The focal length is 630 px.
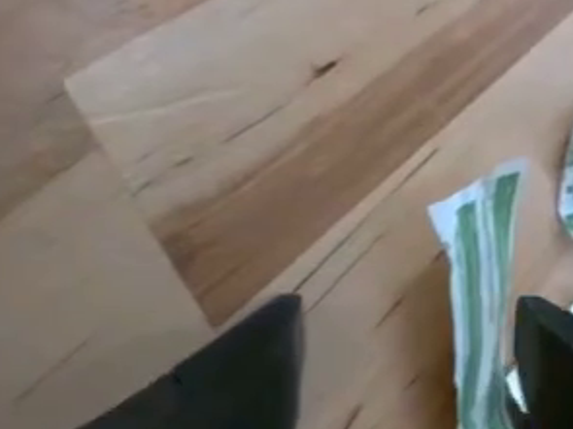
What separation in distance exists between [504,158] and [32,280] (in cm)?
9.7

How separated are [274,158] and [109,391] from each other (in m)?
0.04

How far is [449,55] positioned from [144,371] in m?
0.08

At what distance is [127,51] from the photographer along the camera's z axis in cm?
8.3

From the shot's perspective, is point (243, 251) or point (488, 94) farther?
point (488, 94)

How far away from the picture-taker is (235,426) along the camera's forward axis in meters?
0.07

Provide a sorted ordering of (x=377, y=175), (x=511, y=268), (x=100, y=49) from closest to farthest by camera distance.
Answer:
(x=100, y=49) < (x=377, y=175) < (x=511, y=268)

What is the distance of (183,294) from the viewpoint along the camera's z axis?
92 mm

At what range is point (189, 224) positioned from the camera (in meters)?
0.09

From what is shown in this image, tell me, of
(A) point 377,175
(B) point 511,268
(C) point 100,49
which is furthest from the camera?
(B) point 511,268

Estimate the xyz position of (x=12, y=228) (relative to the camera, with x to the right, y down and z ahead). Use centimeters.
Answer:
(-3.2, 0.2, 7.8)

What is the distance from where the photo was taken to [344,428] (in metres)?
0.12

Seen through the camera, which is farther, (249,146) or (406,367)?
(406,367)

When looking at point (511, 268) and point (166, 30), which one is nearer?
point (166, 30)

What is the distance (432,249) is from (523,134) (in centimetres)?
3.7

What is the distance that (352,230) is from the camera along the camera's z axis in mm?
110

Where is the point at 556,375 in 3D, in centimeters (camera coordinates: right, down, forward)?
(3.6, 2.1, 8.0)

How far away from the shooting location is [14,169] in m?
0.08

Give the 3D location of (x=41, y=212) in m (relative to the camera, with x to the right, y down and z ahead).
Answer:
(-0.029, 0.000, 0.079)

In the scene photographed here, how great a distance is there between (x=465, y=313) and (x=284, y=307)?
0.161 ft

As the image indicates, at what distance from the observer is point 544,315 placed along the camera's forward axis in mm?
88

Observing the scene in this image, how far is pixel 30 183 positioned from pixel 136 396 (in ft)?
0.10

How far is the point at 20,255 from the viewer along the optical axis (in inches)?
3.10
